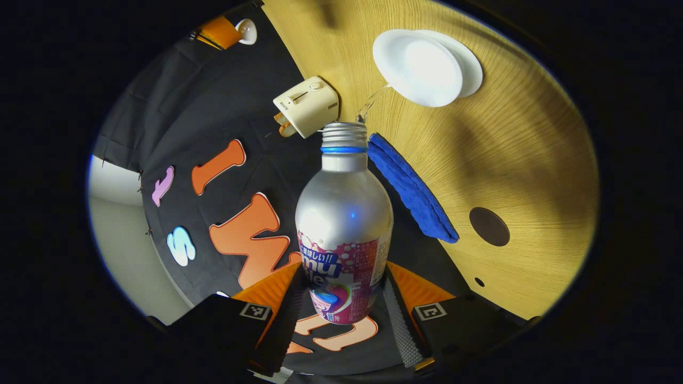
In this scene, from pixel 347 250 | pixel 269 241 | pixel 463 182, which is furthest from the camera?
pixel 269 241

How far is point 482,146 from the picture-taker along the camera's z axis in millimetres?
125

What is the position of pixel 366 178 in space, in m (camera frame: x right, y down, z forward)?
(0.014, -0.009, 0.092)

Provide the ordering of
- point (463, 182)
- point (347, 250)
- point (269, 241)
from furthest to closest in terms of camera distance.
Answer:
point (269, 241), point (463, 182), point (347, 250)

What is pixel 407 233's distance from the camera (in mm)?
474

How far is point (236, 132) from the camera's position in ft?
1.557

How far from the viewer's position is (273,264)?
0.444 m

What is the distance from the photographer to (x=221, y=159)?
0.480 metres

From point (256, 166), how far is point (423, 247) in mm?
595

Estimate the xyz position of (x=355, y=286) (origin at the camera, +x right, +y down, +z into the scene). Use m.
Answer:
(0.009, 0.067, 0.095)

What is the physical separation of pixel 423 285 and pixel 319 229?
0.082 metres

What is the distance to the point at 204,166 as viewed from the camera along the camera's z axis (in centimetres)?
47.1

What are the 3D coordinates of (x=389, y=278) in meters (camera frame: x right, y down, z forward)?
(0.034, 0.069, 0.105)

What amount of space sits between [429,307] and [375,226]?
60 mm

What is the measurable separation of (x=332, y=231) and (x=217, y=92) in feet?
2.525

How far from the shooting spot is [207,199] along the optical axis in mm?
488

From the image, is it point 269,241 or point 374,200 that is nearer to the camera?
point 374,200

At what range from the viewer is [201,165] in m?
0.468

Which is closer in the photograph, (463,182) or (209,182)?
(463,182)

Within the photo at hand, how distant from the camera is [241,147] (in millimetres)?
487

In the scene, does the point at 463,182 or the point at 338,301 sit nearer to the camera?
the point at 338,301

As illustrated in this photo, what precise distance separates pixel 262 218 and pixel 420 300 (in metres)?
0.506

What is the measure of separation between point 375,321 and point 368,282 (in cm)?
48.7
